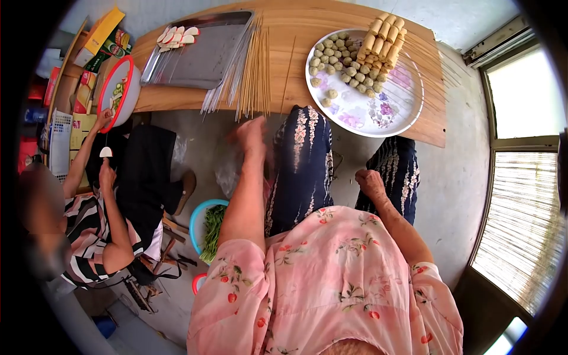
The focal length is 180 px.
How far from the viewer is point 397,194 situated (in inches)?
17.54

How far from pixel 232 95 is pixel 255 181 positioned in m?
0.298

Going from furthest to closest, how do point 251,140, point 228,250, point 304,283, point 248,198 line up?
point 251,140 → point 248,198 → point 228,250 → point 304,283

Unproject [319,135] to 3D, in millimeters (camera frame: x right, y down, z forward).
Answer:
(48, -76, 352)

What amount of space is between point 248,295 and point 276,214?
210 millimetres

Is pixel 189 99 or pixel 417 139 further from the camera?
pixel 189 99

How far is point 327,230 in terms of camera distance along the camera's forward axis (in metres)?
0.327

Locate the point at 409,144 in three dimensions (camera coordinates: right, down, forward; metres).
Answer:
(0.364, -0.093, 0.494)

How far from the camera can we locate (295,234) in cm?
32.6

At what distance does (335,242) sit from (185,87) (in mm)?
653

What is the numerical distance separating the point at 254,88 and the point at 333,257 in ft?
1.538

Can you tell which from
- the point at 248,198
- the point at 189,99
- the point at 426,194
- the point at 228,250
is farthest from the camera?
the point at 426,194

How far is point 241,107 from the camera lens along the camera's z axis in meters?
0.483

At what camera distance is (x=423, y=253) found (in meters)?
0.275

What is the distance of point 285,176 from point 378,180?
25.8cm

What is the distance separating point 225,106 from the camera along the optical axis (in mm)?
490

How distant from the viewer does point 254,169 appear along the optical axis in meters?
0.371

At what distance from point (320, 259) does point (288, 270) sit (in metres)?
0.050

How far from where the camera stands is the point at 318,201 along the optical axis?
38.8 cm

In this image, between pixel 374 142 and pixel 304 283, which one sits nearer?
pixel 304 283

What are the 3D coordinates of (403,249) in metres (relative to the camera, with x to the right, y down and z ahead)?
(0.220, 0.153, 0.298)

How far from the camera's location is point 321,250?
273mm
